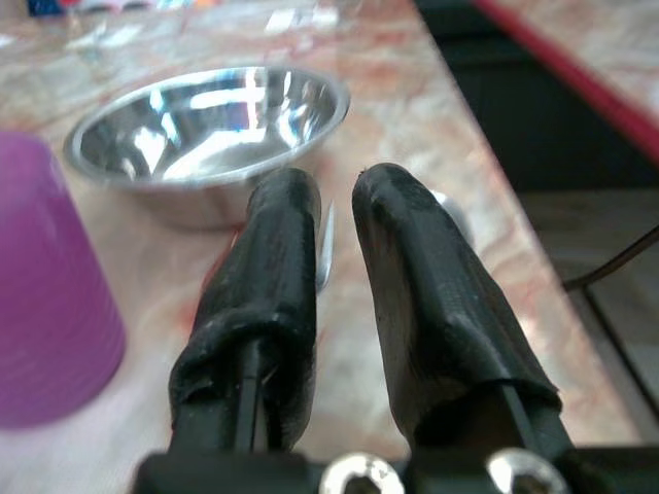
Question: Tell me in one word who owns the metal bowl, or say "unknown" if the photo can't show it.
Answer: Unknown

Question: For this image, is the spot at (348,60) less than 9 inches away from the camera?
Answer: nope

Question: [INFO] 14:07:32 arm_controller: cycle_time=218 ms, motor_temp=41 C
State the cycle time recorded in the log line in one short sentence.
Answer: The cycle time is 218 ms.

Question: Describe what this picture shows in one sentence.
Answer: A black two-fingered gripper reaches over a marble-patterned table that holds a shiny metal bowl and a purple cup.

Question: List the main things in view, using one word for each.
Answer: Gripper, bowl, cup, table

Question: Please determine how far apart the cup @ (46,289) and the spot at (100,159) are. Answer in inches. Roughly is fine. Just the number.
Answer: 5

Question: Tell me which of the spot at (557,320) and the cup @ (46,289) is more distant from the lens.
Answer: spot at (557,320)

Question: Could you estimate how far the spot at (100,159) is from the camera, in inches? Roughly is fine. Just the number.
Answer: 9

